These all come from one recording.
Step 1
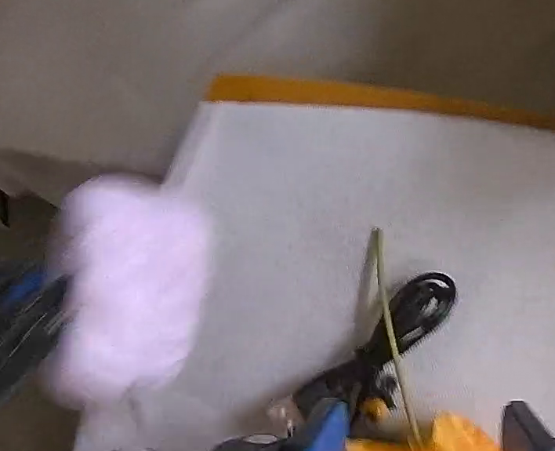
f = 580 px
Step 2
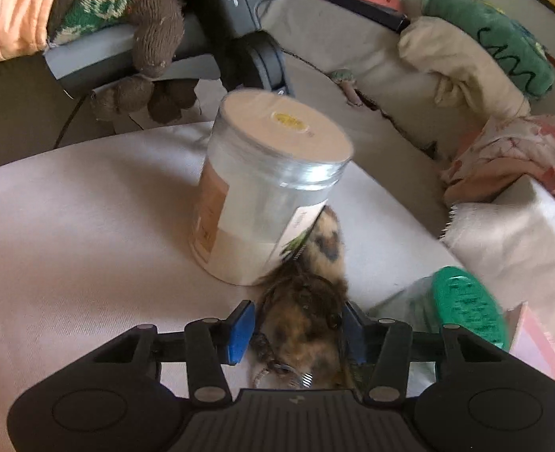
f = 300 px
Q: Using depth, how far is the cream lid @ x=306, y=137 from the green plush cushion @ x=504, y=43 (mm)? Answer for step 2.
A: 867 mm.
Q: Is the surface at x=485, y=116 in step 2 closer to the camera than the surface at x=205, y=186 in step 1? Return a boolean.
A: False
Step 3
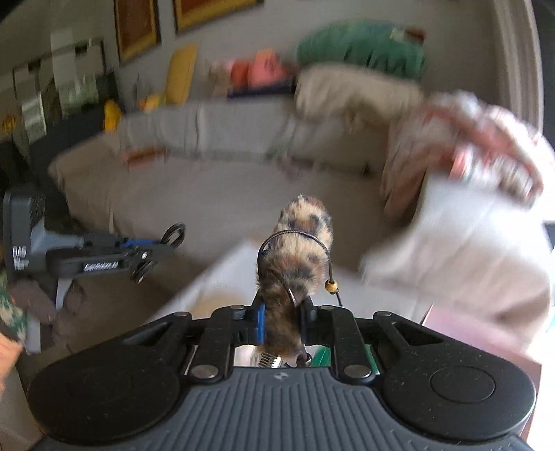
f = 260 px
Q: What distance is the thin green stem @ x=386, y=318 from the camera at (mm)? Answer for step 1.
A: 226 mm.
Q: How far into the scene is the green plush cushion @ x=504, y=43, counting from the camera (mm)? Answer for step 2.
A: 527 mm.
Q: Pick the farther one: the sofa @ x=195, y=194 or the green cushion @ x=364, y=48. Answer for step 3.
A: The sofa.
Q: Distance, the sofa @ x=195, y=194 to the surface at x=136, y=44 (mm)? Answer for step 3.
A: 1720 mm.
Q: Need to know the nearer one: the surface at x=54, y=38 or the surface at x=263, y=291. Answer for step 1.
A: The surface at x=263, y=291.
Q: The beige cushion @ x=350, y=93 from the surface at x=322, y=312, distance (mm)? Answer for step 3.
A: 837 mm.
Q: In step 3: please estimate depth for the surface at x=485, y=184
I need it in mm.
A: 348 mm.
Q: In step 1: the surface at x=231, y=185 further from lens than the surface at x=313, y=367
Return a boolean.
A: True
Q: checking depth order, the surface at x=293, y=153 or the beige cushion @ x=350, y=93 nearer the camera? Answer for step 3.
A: The beige cushion @ x=350, y=93.
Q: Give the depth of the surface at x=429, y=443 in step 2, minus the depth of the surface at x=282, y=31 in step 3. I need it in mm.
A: -905 mm.
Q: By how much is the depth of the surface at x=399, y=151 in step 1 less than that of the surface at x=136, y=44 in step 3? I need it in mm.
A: 1130 mm.
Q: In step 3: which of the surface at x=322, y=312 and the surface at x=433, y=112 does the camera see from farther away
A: The surface at x=433, y=112.
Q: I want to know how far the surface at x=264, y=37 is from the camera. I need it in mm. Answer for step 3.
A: 1005 mm.
